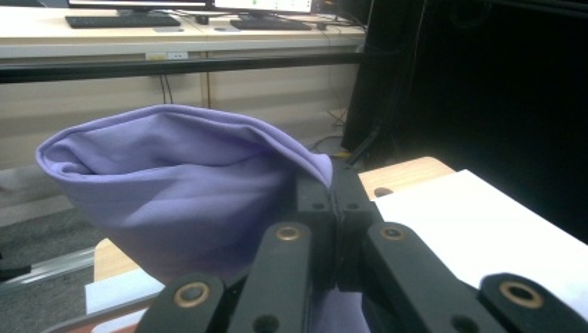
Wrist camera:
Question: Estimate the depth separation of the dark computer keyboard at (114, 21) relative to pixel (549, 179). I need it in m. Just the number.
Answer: 0.28

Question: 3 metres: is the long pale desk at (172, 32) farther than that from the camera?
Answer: no

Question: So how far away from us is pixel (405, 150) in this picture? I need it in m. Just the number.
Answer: 1.65

